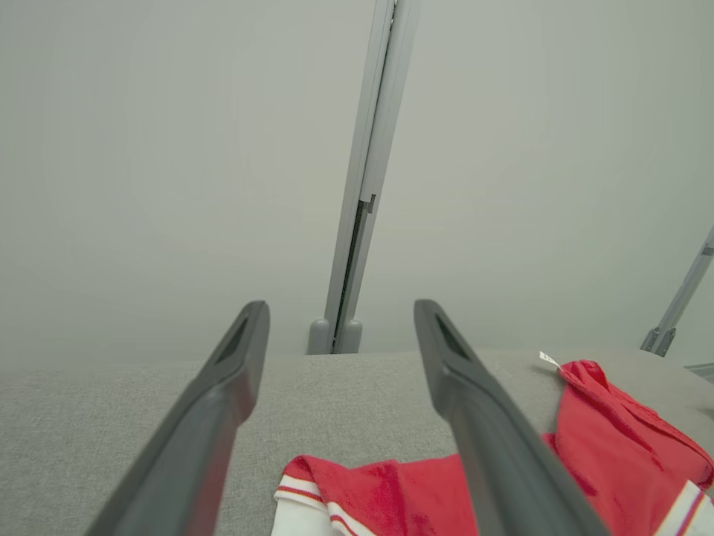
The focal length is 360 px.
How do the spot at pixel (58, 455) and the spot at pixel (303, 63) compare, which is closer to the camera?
spot at pixel (58, 455)
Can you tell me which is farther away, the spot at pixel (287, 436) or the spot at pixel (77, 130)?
spot at pixel (77, 130)
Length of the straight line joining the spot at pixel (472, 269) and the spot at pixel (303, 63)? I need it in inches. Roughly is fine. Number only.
20
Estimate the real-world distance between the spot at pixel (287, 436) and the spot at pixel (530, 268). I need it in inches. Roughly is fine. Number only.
29
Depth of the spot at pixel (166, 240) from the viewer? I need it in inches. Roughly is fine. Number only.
23
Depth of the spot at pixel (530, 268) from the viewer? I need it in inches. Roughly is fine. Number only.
33
